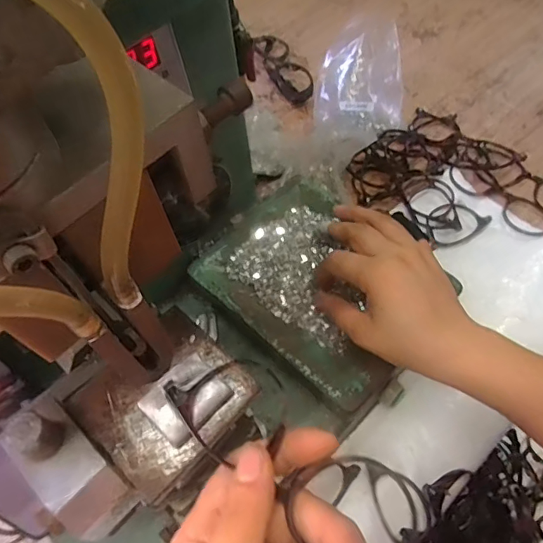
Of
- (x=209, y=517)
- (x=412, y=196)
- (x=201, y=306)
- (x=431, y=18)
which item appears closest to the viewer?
(x=209, y=517)

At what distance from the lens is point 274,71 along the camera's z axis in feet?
2.365

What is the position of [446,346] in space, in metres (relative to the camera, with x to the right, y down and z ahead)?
(0.122, 0.052, 0.340)

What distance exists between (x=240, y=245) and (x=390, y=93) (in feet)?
1.220

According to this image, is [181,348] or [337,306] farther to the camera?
[337,306]

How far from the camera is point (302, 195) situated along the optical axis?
1.638 ft

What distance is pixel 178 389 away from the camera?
0.256 m

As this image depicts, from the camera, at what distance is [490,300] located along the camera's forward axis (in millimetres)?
506

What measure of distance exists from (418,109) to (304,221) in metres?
0.314

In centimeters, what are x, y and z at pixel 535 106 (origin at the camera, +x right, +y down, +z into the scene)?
(40.6, -25.4, 74.7)

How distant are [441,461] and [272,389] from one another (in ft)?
0.499

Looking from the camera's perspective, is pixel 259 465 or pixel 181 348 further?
pixel 181 348

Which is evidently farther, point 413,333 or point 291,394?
point 291,394

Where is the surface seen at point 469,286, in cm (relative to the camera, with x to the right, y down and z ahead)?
(20.8, 1.6, 51.4)

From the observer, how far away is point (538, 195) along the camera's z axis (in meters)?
0.637

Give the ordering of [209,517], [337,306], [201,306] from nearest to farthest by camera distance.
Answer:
[209,517] < [337,306] < [201,306]

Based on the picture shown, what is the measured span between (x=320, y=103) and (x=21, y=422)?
1.814ft

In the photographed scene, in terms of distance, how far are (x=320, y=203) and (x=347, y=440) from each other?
0.227 m

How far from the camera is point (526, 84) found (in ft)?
2.479

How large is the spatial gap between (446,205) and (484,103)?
0.254 m

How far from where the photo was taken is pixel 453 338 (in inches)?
13.45

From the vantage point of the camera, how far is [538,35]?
88.7cm

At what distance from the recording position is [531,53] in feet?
2.725
